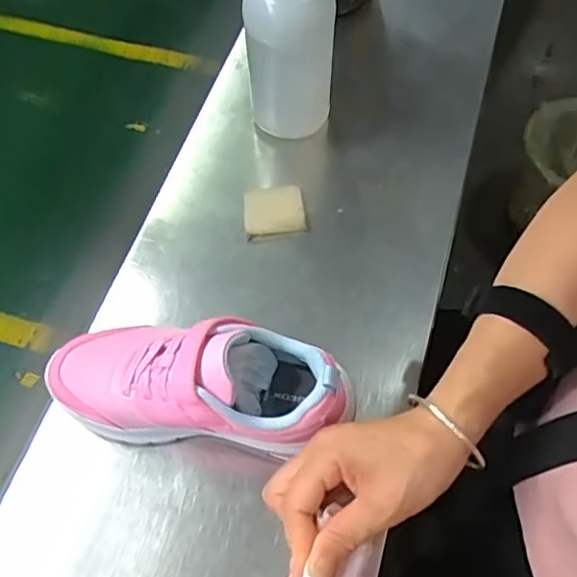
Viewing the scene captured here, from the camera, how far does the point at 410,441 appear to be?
34.5 centimetres

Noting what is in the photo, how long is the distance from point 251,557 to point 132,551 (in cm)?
8.3

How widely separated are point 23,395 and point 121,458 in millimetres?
117

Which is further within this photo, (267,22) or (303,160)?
(303,160)

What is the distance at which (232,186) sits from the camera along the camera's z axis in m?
0.558

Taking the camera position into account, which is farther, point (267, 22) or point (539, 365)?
point (267, 22)

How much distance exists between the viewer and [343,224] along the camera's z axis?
0.550m

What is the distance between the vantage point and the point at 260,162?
0.568m

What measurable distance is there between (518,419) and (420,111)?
32.9cm

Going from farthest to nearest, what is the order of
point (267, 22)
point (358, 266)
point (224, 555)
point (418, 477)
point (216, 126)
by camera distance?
point (216, 126), point (358, 266), point (267, 22), point (224, 555), point (418, 477)

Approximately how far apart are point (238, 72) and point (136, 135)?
0.416 feet

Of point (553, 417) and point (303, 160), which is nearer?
point (553, 417)

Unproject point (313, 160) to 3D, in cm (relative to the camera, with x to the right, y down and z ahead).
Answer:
(2.4, -12.3, 57.5)

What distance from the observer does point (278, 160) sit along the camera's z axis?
56.6 cm

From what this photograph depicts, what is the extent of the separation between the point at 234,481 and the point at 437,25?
0.857 meters

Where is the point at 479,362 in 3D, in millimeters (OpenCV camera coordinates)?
(116, 45, 364)

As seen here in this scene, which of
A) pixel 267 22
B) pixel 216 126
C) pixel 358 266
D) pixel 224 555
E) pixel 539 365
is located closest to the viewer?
pixel 539 365

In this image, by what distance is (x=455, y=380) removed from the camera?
364 mm

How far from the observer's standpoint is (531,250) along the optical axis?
0.371 metres

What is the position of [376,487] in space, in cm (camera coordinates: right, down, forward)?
(5.0, 11.2, 33.8)

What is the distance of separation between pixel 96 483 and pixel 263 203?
270 mm

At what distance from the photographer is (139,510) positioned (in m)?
0.428

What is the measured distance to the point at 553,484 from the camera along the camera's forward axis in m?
0.377
